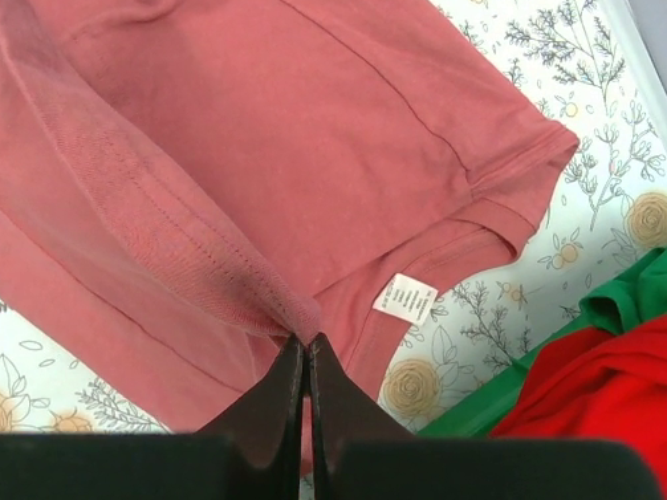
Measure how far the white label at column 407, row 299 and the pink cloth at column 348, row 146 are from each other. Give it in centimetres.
10.0
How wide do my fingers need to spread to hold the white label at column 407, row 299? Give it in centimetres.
3.1
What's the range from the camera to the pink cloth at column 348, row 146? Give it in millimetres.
312
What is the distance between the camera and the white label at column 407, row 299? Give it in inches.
12.8
